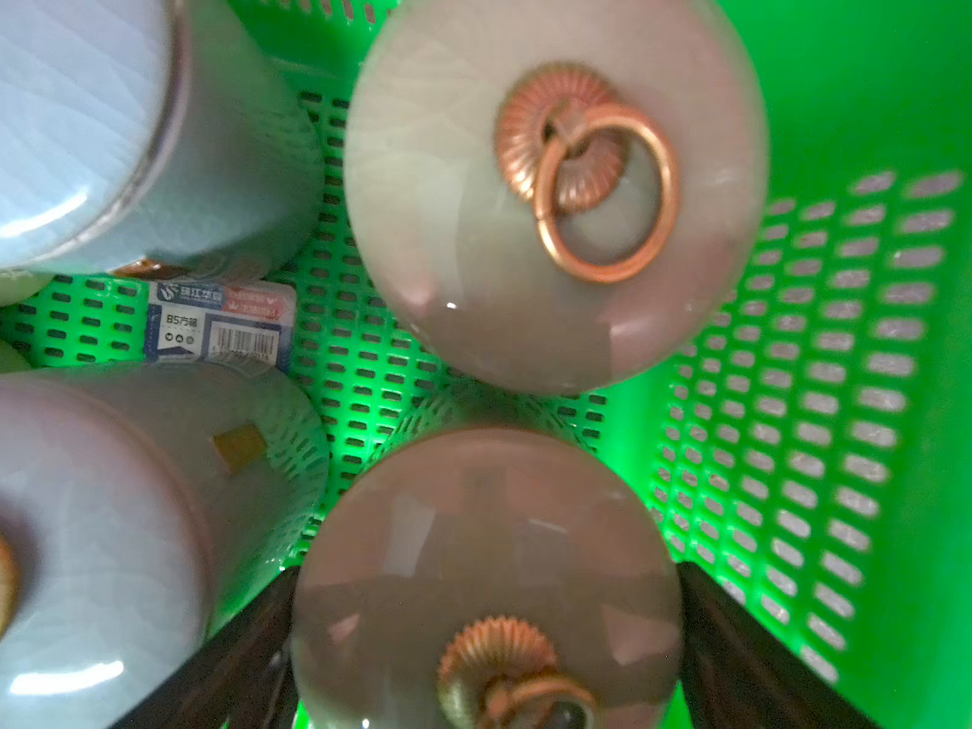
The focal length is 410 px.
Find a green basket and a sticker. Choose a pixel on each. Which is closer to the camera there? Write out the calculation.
Green basket: pixel (835, 451), depth ≈ 9.7 cm
Sticker: pixel (215, 322), depth ≈ 15.7 cm
Comparison: 9.7 < 15.7
Closer to the camera: green basket
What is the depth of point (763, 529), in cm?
11.1
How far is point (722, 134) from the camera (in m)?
0.070
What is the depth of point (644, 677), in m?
0.076
